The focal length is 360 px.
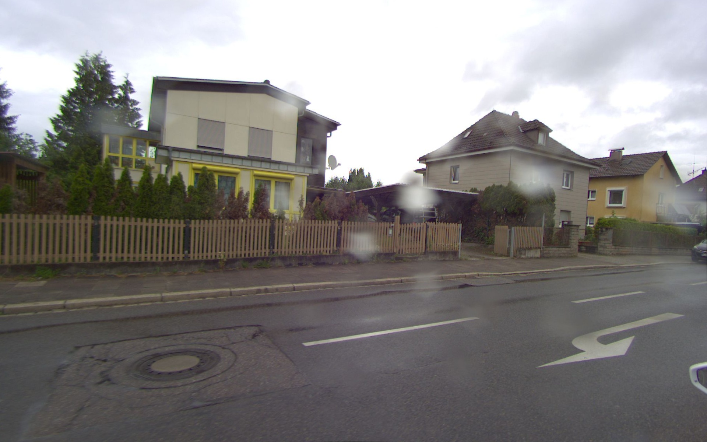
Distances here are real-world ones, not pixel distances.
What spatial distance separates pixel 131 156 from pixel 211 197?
1825 centimetres

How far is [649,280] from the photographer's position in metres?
10.4

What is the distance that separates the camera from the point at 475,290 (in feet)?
26.6

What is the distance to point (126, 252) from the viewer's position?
8.22m

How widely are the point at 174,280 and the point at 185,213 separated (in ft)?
7.79

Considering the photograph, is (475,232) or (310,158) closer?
(475,232)

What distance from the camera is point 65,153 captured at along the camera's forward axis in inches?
1287

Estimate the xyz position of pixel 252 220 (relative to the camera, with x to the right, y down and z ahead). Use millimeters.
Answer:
(-2947, -88, 10249)

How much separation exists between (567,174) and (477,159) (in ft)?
25.5

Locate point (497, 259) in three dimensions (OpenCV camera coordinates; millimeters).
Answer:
(5229, 1264, 13421)

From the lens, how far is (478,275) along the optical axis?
1006 cm

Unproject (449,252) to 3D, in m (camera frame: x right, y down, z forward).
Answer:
(3.43, 1.01, 13.26)

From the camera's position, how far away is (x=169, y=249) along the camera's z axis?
29.8 feet

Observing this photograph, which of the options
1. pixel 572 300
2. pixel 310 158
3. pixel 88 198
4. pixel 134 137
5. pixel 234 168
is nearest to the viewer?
pixel 572 300

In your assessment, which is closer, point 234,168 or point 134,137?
point 234,168

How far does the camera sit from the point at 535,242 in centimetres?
1598

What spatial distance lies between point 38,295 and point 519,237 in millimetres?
15518

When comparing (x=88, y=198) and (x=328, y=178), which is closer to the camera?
(x=88, y=198)

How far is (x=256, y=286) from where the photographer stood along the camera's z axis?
740 cm

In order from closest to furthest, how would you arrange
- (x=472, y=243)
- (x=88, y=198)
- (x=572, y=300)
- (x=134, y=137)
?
(x=572, y=300) → (x=88, y=198) → (x=472, y=243) → (x=134, y=137)

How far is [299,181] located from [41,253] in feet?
37.3

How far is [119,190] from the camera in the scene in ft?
28.7

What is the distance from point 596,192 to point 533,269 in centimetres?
3283
